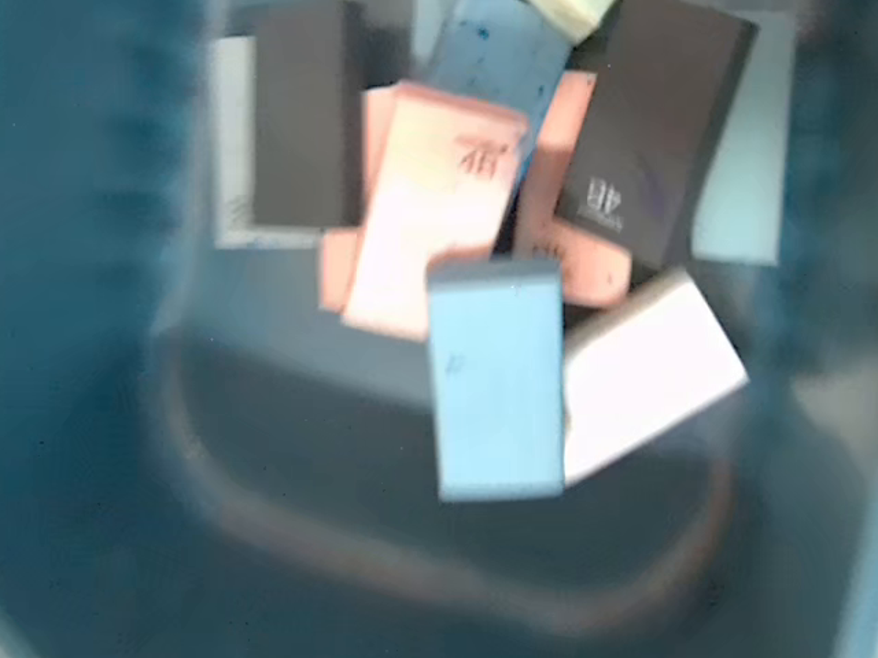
Estimate the physical length of the blue eraser at 494,305 from the picture. (Unit: mm) Number only. -> 47
Who's closer to the camera, the blue eraser at 494,305 or the black eraser at 302,36? -> blue eraser
Give me the width of the blue eraser at 494,305, please. (Unit: mm) Number only. -> 24
